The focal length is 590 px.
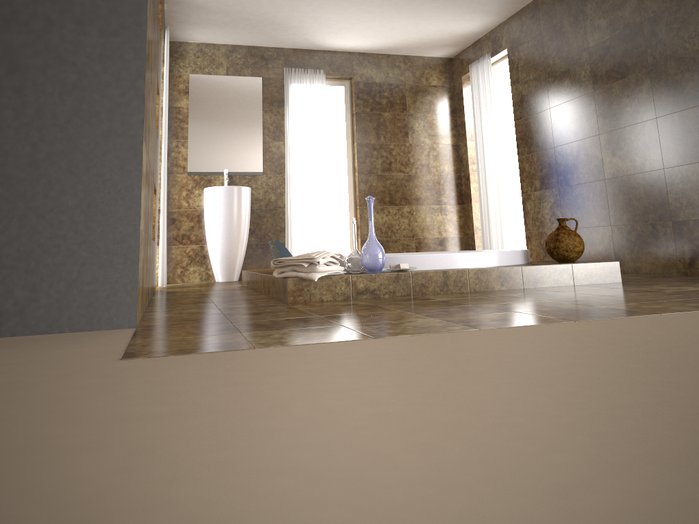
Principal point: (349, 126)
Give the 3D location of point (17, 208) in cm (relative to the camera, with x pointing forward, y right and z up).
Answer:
(212, -119, -30)

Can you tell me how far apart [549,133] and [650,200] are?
127cm

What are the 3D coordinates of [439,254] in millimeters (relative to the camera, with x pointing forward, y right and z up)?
(3337, 508, -727)

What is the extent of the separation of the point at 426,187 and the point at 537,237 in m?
1.60

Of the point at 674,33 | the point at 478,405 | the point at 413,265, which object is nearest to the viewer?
the point at 478,405

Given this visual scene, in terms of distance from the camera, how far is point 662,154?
4.06 metres

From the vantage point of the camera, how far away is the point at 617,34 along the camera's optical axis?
4504 millimetres

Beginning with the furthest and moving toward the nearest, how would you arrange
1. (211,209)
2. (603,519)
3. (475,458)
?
(211,209), (475,458), (603,519)

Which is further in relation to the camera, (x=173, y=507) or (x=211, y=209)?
(x=211, y=209)

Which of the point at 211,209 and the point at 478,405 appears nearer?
the point at 478,405

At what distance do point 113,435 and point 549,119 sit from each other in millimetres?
4967

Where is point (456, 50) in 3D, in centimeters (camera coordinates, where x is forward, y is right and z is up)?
(694, 126, 89)

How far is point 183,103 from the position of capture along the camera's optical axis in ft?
20.2

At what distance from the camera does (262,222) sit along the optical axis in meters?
6.13

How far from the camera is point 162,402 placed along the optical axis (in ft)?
3.36

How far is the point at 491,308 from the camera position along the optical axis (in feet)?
7.61

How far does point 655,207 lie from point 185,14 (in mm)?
4301

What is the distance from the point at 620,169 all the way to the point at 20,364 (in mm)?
4132

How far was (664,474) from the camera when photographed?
24.7 inches

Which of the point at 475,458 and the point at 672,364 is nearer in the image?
the point at 475,458

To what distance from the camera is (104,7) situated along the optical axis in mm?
2358

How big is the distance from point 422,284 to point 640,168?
2.11 metres

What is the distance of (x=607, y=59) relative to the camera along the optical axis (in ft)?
15.1
